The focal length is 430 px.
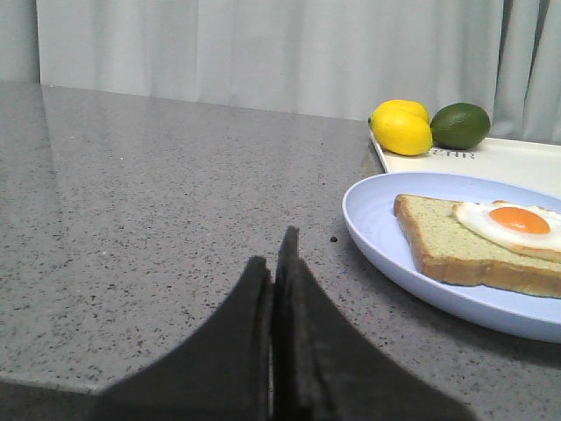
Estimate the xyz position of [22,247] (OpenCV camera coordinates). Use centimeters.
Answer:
(-17.4, 3.8, 29.2)

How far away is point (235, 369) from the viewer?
65mm

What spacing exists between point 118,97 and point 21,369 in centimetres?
63.5

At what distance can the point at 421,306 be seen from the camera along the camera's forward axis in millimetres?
270

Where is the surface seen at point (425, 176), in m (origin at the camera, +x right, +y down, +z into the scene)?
(0.139, -0.014, 0.415)

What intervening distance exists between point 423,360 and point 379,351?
0.172 meters

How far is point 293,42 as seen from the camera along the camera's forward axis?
0.727 m

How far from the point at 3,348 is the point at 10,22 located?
74.2 centimetres

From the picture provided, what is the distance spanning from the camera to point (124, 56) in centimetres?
76.1

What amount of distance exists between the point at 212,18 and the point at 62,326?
611 mm

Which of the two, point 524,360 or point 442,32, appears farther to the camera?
point 442,32

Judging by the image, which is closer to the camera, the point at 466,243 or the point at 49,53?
the point at 466,243

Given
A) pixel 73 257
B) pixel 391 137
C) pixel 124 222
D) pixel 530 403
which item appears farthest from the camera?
pixel 391 137

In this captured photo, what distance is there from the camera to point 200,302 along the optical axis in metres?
0.254

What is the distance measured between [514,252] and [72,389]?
0.273 m

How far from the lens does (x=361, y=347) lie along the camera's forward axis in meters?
0.077

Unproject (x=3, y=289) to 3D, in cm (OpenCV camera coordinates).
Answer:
(-16.0, 5.7, 24.9)

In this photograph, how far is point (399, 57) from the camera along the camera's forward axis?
0.723 m

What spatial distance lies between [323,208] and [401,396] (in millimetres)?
337

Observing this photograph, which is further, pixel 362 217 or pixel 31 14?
pixel 31 14

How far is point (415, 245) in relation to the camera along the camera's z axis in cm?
30.6

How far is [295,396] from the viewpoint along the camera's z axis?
0.069 metres

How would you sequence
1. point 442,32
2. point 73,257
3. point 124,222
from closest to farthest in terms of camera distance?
point 73,257 < point 124,222 < point 442,32
